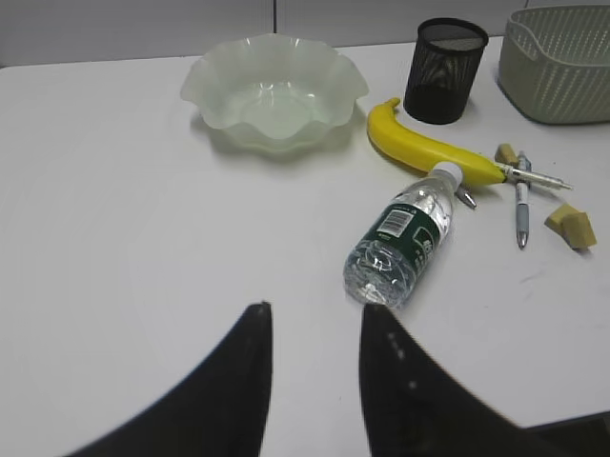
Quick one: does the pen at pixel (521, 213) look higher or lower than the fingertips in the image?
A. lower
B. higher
B.
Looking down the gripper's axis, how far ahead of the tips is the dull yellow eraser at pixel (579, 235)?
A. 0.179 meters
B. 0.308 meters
B.
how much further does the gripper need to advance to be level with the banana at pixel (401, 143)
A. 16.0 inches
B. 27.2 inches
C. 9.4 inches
A.
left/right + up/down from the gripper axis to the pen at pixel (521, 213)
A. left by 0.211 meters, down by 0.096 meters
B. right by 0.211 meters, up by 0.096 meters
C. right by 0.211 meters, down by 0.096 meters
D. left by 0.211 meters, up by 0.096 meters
C.
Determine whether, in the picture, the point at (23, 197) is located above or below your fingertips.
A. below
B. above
B.
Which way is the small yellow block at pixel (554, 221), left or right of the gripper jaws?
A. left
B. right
B.
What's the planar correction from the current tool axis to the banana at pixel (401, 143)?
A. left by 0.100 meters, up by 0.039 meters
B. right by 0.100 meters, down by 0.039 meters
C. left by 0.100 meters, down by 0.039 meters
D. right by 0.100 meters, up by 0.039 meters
B.
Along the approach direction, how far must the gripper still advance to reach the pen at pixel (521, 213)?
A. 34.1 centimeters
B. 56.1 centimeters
A.
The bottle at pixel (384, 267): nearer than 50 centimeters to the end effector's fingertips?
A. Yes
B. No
A.
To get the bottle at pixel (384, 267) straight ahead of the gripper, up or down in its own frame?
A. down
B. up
A.
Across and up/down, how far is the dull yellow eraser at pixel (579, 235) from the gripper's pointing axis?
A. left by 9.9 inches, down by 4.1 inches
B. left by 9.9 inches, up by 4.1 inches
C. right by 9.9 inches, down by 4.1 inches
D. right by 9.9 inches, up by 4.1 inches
C.
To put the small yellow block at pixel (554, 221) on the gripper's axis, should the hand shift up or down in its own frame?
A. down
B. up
A.
